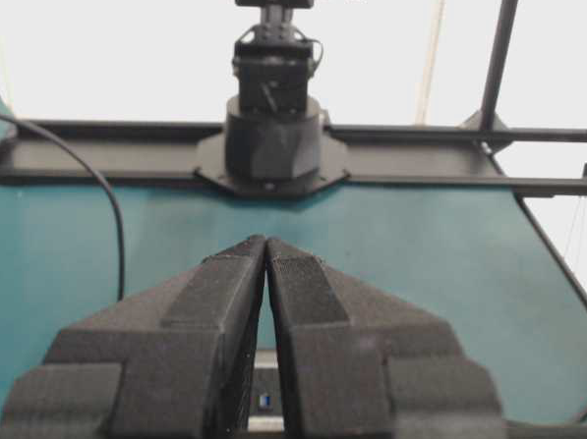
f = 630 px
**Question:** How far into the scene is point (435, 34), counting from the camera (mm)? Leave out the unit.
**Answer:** 967

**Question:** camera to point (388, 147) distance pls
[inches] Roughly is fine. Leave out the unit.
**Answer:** 32

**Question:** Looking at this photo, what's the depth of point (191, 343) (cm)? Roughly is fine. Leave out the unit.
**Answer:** 6

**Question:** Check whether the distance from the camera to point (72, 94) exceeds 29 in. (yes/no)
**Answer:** Yes.

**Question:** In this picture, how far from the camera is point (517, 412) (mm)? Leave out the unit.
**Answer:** 450

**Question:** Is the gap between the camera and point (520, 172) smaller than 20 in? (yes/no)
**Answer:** No.

